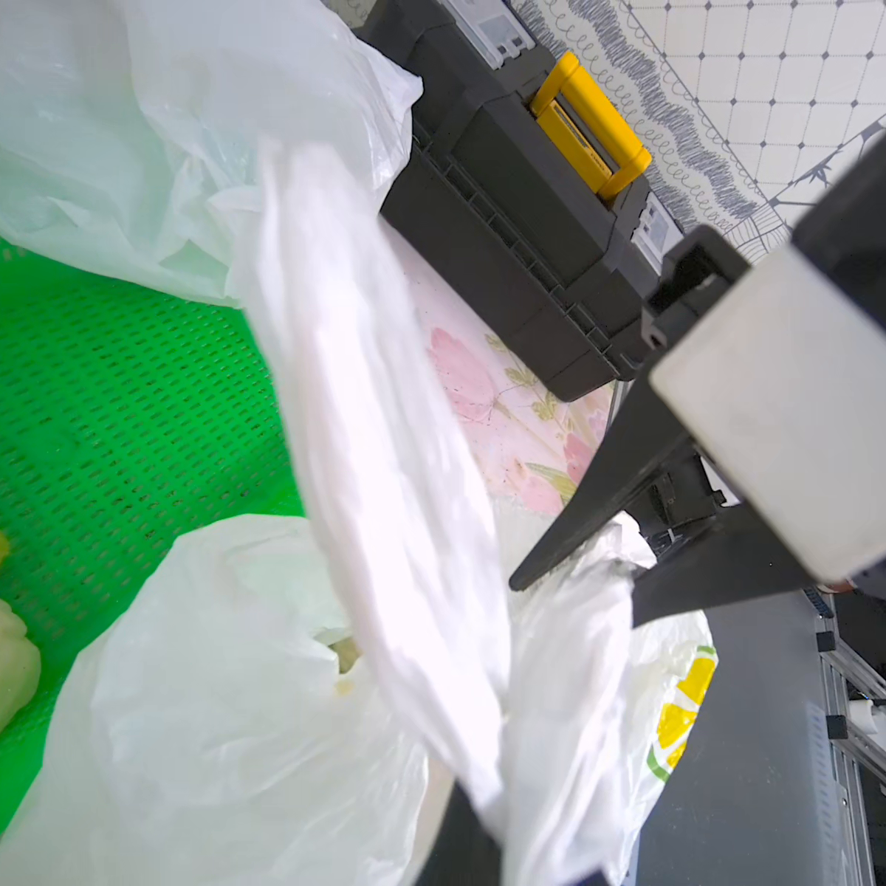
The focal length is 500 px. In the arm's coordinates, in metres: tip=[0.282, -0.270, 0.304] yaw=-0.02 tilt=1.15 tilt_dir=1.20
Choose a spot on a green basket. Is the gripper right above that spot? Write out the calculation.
Green basket: pixel (90, 395)
Where the gripper would land: (511, 712)
Gap right in the image ≈ -0.126 m
Gap up in the image ≈ 0.178 m
Image right, in the arm's axes = (cos(yaw), sin(yaw)) = (cos(-0.02), sin(-0.02)) = (1.000, -0.020)
Image up, in the arm's axes = (-sin(yaw), cos(yaw)) = (0.020, 1.000)
Move = gap right × image right + gap up × image up = -0.126 × (1.000, -0.020) + 0.178 × (0.020, 1.000) = (-0.122, 0.181) m
New position = tip + move = (0.282, -0.270) + (-0.122, 0.181) = (0.160, -0.089) m
Length of the move = √((-0.122)² + 0.181²) = 0.218 m
Lined up (within 0.02 m)? 0.218 ≥ 0.02, so no
